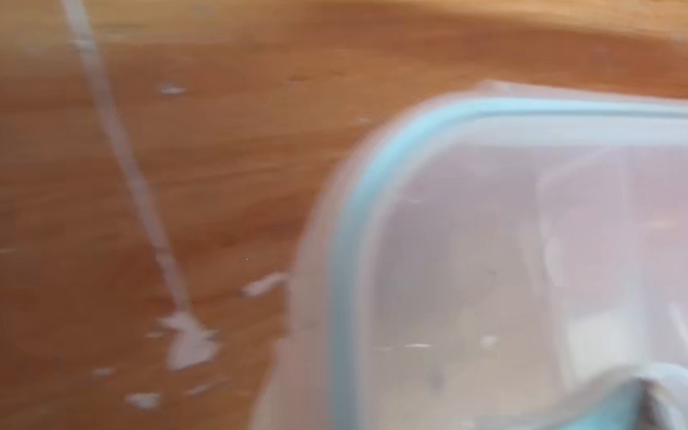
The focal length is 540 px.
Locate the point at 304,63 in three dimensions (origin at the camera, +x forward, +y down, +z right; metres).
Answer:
(0.166, -0.042, -0.009)

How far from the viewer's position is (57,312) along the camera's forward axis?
0.14 metres

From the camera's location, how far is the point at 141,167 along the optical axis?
15.2 cm

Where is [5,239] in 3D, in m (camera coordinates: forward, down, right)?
(0.144, 0.004, -0.068)

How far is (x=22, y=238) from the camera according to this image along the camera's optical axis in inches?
5.69

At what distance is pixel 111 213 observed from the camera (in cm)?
14.9

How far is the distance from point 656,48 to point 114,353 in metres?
0.22

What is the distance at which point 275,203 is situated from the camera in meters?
0.16

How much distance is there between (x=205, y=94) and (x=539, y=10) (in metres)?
0.12

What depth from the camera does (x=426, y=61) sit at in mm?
177

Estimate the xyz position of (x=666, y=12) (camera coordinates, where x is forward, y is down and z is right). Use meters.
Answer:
(0.212, -0.088, 0.145)

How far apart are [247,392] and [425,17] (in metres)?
0.12

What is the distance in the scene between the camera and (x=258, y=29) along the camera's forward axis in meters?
0.16

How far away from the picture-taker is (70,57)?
152 mm

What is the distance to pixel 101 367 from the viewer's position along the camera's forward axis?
144 millimetres
